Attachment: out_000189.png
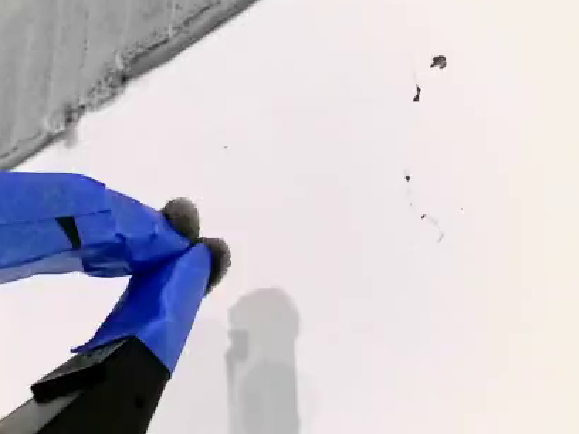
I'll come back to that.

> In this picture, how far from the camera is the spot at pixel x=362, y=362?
Roughly 13.4 cm.
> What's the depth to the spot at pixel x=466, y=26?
Roughly 14.0 cm.
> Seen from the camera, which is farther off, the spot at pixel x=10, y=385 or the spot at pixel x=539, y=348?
The spot at pixel x=10, y=385.
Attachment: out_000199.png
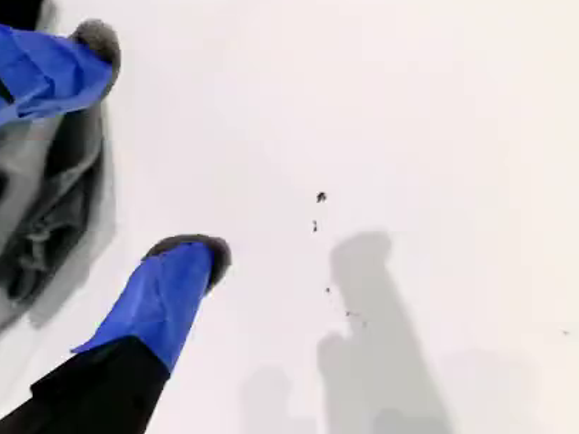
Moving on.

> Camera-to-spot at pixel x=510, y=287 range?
Roughly 13.5 cm.
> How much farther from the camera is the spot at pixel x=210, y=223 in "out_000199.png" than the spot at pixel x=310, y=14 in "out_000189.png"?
5.4 cm.
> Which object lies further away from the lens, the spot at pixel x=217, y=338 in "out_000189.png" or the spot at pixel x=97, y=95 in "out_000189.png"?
The spot at pixel x=97, y=95 in "out_000189.png".
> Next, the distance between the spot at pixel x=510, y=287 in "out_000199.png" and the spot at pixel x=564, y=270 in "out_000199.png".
Roughly 1.1 cm.
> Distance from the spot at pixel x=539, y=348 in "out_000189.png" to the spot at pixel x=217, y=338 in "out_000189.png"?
Roughly 7.5 cm.
